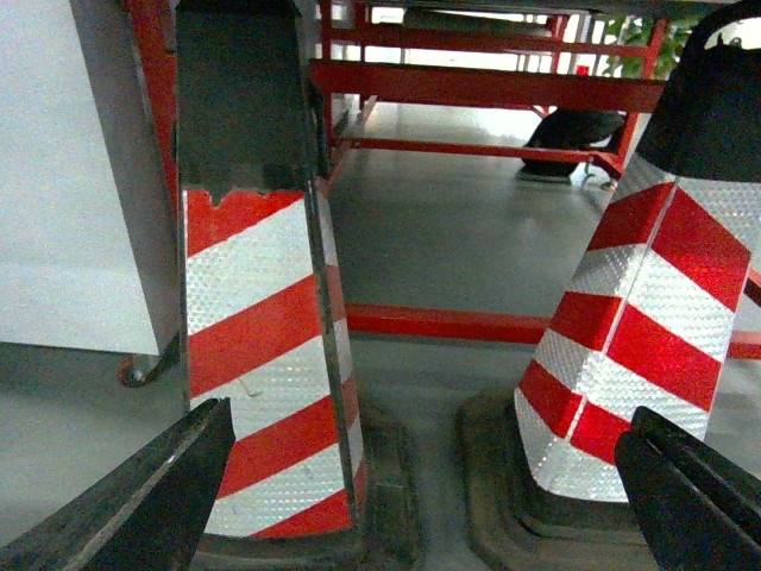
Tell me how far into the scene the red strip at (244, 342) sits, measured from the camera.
That's 43.3cm.
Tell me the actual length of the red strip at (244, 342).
It comes to about 13.3cm.
